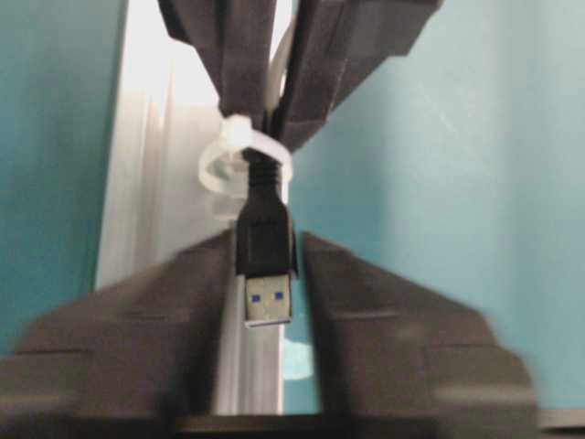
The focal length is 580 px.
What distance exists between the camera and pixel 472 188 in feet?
0.73

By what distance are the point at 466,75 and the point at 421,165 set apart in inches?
1.76

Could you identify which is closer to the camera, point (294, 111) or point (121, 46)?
point (294, 111)

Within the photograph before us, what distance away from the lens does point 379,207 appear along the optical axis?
21.8cm

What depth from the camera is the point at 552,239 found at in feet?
0.71

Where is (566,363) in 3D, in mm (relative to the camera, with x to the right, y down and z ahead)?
(101, 52, 205)

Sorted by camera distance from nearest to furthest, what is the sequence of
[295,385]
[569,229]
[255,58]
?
[255,58] < [295,385] < [569,229]

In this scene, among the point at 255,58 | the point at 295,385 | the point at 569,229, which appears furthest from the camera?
the point at 569,229

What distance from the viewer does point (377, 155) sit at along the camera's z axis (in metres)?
0.22

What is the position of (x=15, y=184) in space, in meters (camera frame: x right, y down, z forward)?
(-0.098, -0.012, 0.213)

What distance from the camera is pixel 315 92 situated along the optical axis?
4.95 inches

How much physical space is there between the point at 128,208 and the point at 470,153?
130 millimetres

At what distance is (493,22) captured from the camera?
0.798ft

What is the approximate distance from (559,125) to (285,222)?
137 millimetres

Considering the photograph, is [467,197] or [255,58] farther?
[467,197]

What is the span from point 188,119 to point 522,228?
0.13 meters

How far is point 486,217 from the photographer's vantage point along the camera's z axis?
0.22m

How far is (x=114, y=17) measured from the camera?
23.4cm

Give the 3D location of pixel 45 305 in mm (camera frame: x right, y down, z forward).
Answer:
(-82, 31, 201)

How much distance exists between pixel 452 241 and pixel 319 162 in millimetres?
57

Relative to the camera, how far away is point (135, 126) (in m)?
0.21

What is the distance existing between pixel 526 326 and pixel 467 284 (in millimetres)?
25

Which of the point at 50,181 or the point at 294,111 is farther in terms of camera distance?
the point at 50,181
